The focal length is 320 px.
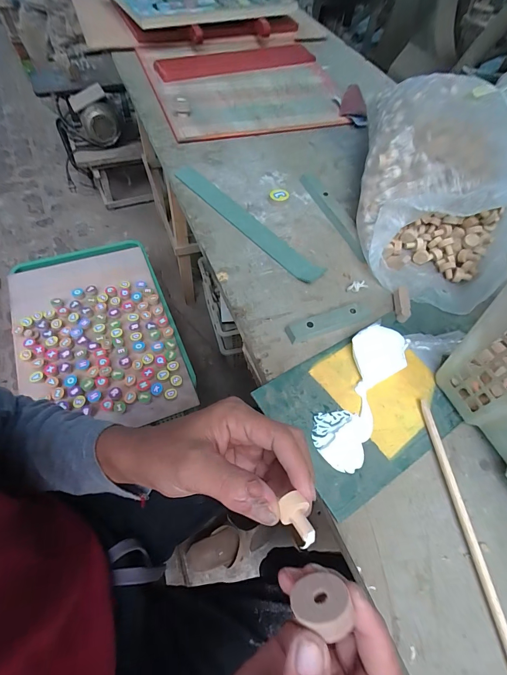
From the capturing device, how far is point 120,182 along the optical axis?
176.5 cm

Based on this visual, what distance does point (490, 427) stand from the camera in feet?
1.042

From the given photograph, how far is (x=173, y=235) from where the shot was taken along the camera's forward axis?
1.085 metres

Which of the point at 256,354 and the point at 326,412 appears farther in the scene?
the point at 256,354

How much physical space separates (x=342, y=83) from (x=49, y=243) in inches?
53.27

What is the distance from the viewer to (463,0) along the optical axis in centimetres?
155.7

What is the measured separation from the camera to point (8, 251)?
140.0 cm

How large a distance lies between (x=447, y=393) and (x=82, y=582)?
0.412 m

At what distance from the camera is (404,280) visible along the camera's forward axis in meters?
0.443

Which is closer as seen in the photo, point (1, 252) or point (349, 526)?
point (349, 526)

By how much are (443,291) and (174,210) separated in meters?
0.809

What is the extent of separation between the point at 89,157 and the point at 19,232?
0.481m

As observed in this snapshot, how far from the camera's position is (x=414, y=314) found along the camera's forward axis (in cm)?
41.3

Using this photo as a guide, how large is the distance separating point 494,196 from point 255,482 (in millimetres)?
413

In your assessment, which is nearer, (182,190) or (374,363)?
(374,363)

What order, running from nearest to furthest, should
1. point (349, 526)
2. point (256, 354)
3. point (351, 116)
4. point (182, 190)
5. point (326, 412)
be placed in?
point (349, 526) → point (326, 412) → point (256, 354) → point (182, 190) → point (351, 116)

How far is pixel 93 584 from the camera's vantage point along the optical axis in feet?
0.981

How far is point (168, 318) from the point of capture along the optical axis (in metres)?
0.925

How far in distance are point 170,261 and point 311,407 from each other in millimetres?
1335

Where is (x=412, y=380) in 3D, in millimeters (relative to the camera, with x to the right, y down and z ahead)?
(178, 49, 358)

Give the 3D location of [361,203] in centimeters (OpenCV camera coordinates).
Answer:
(15.0, -18.7, 45.6)

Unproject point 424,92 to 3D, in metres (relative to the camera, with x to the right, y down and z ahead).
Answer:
(0.228, -0.328, 0.446)

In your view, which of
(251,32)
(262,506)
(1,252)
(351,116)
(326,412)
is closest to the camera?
(262,506)
